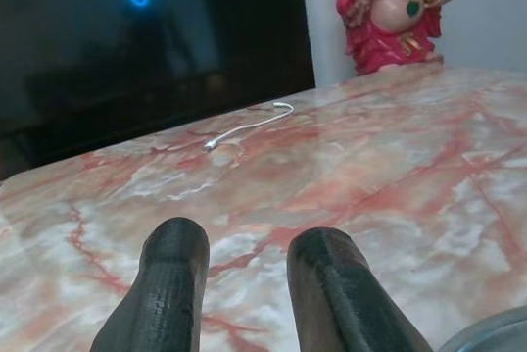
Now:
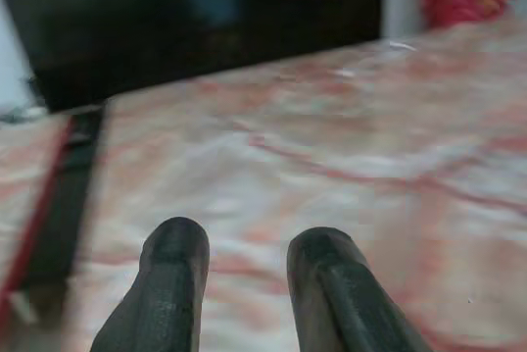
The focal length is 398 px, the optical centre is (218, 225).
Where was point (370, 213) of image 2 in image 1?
hidden
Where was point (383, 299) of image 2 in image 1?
on the gripper
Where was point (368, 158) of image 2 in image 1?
hidden
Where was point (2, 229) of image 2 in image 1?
out of view
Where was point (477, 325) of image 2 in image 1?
out of view
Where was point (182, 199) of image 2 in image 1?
out of view
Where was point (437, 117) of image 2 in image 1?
[250, 200]
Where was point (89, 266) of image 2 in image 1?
out of view
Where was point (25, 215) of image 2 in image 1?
out of view
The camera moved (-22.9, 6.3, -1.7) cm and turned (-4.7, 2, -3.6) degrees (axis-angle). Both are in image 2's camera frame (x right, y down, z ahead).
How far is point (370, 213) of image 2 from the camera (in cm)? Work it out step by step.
Same point in image 1: hidden, so can't triangulate
Estimated depth ≈ 31.6 cm
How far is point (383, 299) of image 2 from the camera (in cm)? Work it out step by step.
Same point in image 1: it moves with the camera, so can't triangulate
Estimated depth ≈ 6.8 cm
